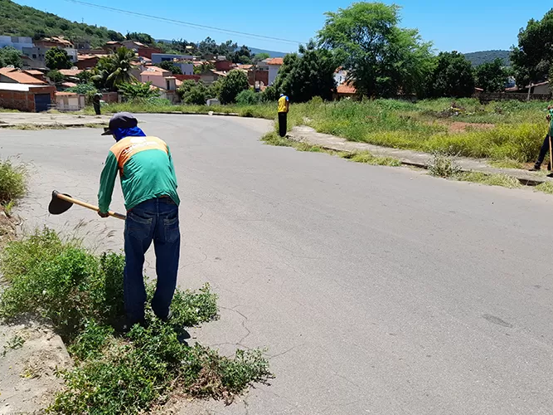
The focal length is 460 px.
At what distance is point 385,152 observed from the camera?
13025 mm

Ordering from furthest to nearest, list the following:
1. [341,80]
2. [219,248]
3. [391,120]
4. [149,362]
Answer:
[341,80], [391,120], [219,248], [149,362]

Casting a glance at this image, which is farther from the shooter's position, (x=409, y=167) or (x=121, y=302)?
(x=409, y=167)

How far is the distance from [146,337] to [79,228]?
3.46 metres

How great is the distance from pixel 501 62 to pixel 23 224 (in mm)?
70396

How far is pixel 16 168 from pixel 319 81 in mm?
42671

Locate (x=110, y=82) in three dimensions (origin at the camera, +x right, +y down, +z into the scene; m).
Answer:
(-21.74, -16.36, 59.36)

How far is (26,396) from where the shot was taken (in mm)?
2654

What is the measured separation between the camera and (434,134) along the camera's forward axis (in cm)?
1486

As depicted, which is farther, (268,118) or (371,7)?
(371,7)

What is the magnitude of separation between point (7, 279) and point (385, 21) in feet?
186

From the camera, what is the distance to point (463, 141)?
1216 centimetres

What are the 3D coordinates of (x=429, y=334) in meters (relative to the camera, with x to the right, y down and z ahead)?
(1.24, 1.04, 3.76)

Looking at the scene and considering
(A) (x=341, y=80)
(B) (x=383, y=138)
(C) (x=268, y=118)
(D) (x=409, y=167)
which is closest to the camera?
(D) (x=409, y=167)

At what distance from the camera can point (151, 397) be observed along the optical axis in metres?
2.77

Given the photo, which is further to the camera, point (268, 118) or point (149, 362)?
point (268, 118)

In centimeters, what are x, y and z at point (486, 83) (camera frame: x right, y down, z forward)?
(2807, -1660, 6187)

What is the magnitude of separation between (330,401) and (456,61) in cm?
6209

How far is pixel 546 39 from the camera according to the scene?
58.4m

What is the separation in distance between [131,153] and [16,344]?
1.56 metres

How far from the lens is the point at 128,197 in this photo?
3376mm

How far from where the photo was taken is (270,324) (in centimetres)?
390

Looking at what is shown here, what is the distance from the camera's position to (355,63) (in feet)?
171
